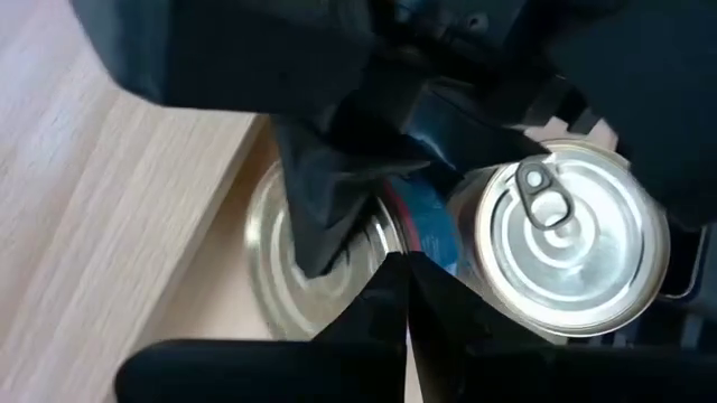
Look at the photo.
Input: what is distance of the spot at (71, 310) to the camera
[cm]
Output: 14.2 cm
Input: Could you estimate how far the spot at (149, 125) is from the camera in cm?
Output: 16.0 cm
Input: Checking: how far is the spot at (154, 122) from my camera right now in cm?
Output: 16.0 cm
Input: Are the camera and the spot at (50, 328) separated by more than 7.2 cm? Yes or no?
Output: yes
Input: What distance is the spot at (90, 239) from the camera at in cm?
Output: 15.1 cm
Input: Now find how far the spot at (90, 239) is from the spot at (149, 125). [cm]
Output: 5.4 cm
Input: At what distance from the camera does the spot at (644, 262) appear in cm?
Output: 14.7 cm
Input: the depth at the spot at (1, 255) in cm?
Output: 14.7 cm
